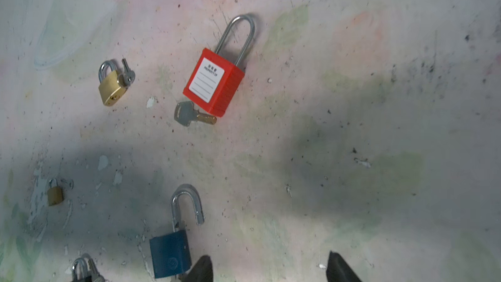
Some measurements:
Prompt: right or left: where does the brass padlock @ x=114, y=84 have to go to get to the red padlock @ x=211, y=88?
[A] left
[B] right
Response: B

Prompt: The camera is staying still. Which way should the blue padlock @ x=170, y=248 move so it's centred from side to side in the photo?
[A] right
[B] left
Response: A

Prompt: The gripper's maximum opening is 2 centimetres. Is the red padlock @ x=211, y=88 narrow enough to go between the fingers?
[A] Yes
[B] No
Response: B

